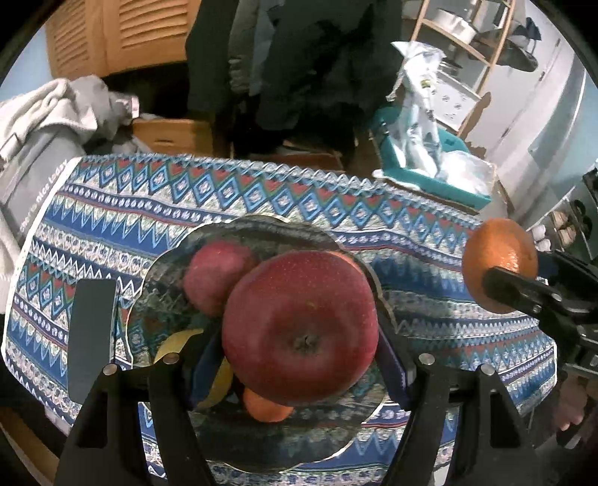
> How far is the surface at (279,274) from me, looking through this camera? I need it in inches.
Roughly 3.3in.
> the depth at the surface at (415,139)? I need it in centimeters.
It's roughly 44.1cm from the lens.
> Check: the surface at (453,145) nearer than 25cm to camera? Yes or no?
No
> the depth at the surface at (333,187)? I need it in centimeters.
That's 30.9cm.
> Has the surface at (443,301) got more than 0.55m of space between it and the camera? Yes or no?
No
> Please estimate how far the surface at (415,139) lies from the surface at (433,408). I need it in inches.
Approximately 21.8in.
